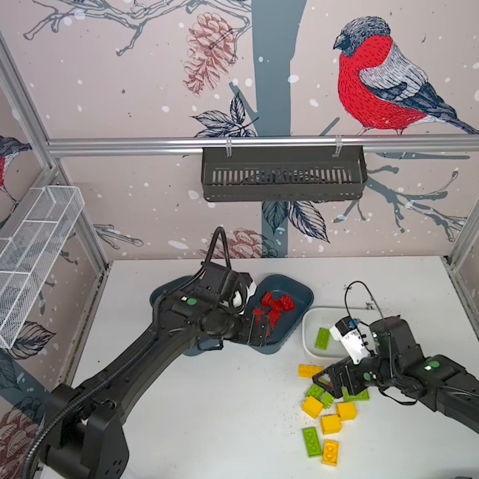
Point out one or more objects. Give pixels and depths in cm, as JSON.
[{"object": "black hanging wire basket", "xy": [229, 174], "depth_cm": 97.4}, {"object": "white mesh wire shelf", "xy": [18, 264], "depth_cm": 81.0}]
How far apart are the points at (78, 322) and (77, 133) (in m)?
0.555
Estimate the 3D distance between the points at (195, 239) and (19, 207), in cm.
50.5
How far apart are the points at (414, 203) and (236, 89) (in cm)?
62.3
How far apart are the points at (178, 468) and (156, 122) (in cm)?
83.5
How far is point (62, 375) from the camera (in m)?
1.034
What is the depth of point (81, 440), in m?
0.437
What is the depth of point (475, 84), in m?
0.874
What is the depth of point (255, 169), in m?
0.976
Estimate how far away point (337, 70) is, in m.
0.871
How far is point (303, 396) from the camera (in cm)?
93.8
